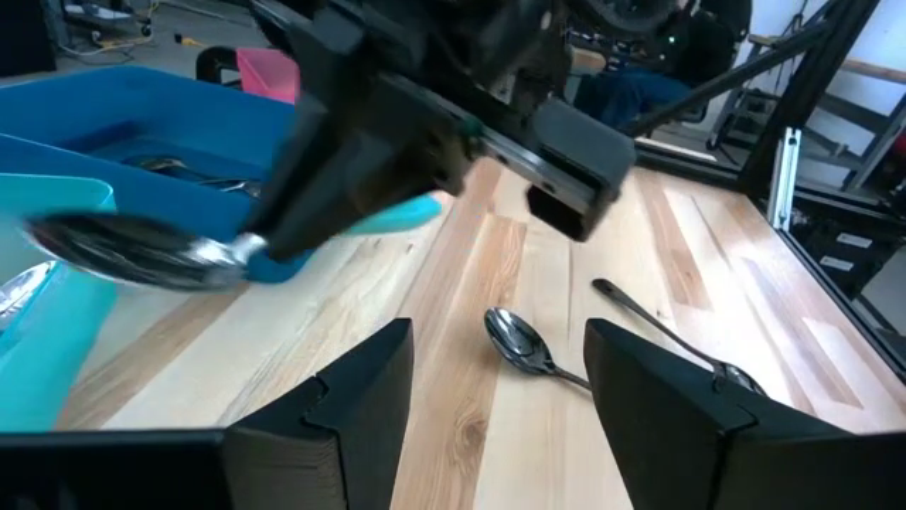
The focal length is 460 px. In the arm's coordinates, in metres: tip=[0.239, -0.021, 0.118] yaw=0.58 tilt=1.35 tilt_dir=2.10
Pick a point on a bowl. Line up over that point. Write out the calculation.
Bowl: at (88, 333)
Where the gripper would land: below the picture
Error right in the picture ≈ -0.177 m
Error up in the picture ≈ 0.091 m
Picture right, in the arm's axes = (cos(yaw), sin(yaw)) = (cos(0.58), sin(0.58)) = (0.836, 0.548)
Picture up, in the arm's axes = (-sin(yaw), cos(yaw)) = (-0.548, 0.836)
Move = error right × picture right + error up × picture up = -0.177 × (0.836, 0.548) + 0.091 × (-0.548, 0.836) = (-0.198, -0.021) m
Target = tip + move = (0.239, -0.021) + (-0.198, -0.021) = (0.041, -0.042) m
Distance to move = √((-0.198)² + (-0.021)²) = 0.199 m
Lined up already (within 0.02 m)? 0.199 ≥ 0.02, so no
